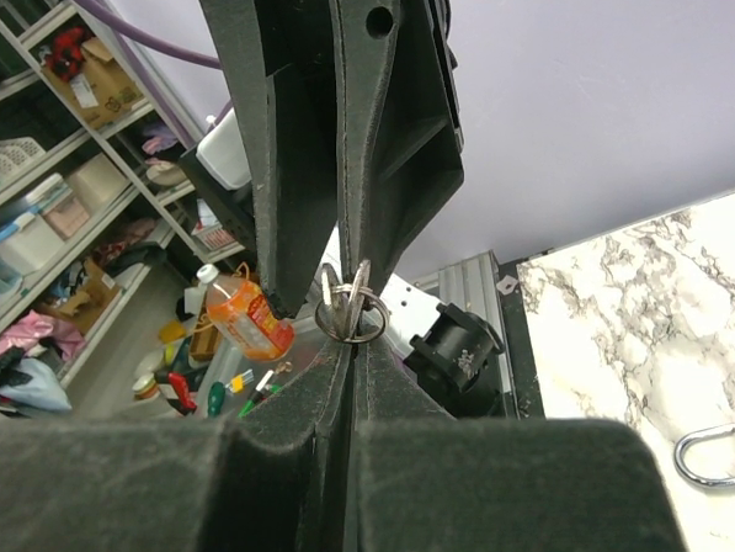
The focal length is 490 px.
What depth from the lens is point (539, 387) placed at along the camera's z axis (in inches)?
22.06

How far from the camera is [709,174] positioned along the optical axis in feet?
2.161

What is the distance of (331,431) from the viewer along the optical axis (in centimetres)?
7.5

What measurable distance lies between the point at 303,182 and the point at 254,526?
0.125 metres

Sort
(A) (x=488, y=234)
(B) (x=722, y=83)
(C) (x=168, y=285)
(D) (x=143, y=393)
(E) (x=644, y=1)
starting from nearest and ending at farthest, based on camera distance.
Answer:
(E) (x=644, y=1) → (B) (x=722, y=83) → (A) (x=488, y=234) → (D) (x=143, y=393) → (C) (x=168, y=285)

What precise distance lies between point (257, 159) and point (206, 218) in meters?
2.458

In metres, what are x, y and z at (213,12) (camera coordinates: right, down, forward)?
(-0.048, -0.082, 0.150)

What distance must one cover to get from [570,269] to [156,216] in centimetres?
245.3

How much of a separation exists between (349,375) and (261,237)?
0.176ft

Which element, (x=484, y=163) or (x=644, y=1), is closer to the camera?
(x=644, y=1)

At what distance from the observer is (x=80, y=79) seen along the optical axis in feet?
6.591

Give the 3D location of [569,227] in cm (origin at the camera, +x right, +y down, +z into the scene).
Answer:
(31.4, -7.5, 74.1)

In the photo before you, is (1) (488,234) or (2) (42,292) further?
(2) (42,292)

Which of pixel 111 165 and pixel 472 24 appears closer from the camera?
pixel 472 24

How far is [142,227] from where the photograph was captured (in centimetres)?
260.5

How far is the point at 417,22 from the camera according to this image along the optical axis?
0.492 ft

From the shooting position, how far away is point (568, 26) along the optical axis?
22.29 inches

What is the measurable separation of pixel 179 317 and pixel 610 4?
105.08 inches

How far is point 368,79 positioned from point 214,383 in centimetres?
82.2

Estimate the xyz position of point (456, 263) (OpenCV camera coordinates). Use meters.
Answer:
(0.150, -0.022, 0.813)

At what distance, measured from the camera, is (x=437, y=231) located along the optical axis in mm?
776

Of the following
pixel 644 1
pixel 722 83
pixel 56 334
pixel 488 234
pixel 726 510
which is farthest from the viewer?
pixel 56 334

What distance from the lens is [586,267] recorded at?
65.7 cm
